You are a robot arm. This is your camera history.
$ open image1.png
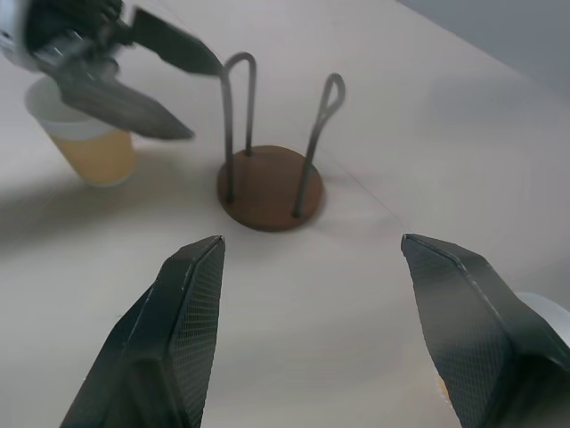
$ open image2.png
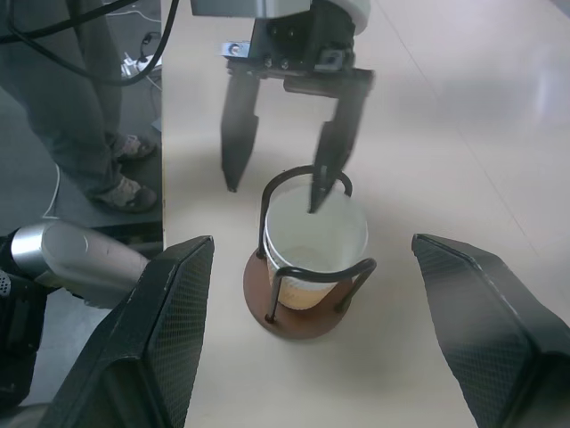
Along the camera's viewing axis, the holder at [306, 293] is 25cm out.
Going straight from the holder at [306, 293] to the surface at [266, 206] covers 7cm.
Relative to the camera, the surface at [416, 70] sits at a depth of 52cm.
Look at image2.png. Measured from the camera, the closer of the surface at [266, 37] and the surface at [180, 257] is the surface at [180, 257].
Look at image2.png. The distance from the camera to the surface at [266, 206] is 26cm.
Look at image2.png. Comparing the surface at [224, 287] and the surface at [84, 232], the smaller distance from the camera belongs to the surface at [224, 287].
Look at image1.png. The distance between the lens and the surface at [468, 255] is 8cm.
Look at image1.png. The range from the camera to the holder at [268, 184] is 35cm.
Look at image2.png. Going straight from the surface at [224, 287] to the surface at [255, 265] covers 4cm.
